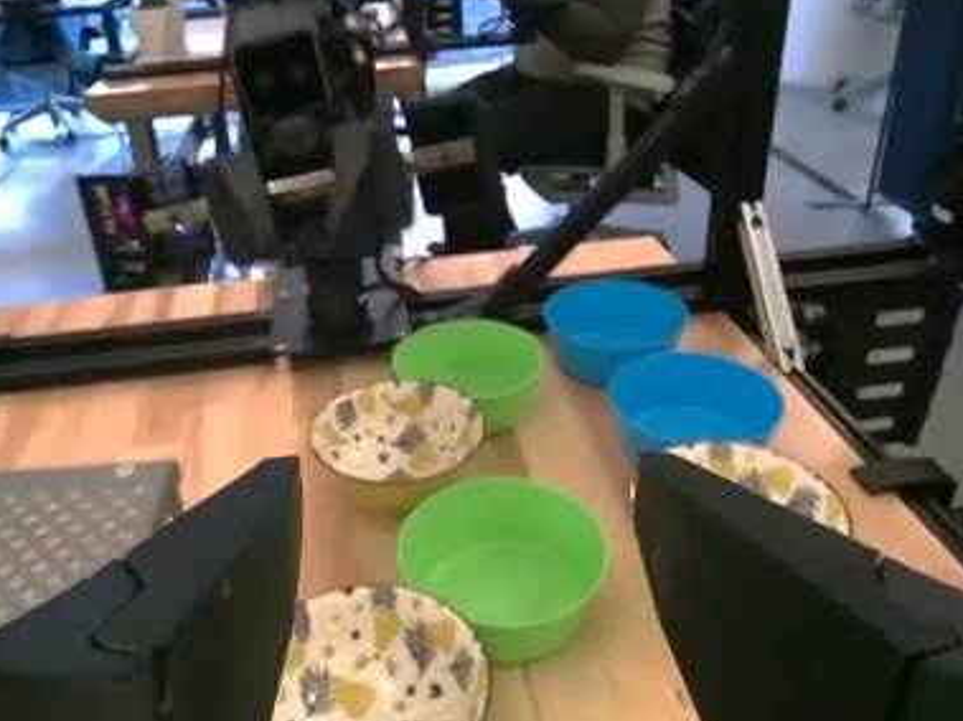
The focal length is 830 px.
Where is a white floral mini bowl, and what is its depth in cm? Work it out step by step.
Pixel: (392, 435)
Opposite edges: (337, 476), (460, 394)
Size in pixels = sqrt((460 - 337)**2 + (476 - 394)**2) = 148 px
Actual size ~ 10.7 cm
Depth = focal length * actual size / size in pixels = 830 * 10.7 / 148 = 60.0 cm
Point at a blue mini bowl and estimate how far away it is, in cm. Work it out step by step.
Pixel: (692, 397)
Opposite edges: (616, 411), (777, 389)
Size in pixels = sqrt((777 - 616)**2 + (411 - 389)**2) = 162 px
Actual size ~ 11.5 cm
Depth = focal length * actual size / size in pixels = 830 * 11.5 / 162 = 58.9 cm
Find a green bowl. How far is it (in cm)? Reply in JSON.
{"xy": [501, 544], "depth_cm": 52.8}
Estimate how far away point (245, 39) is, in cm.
41.7
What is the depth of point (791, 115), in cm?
368.5
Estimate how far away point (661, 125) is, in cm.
69.3
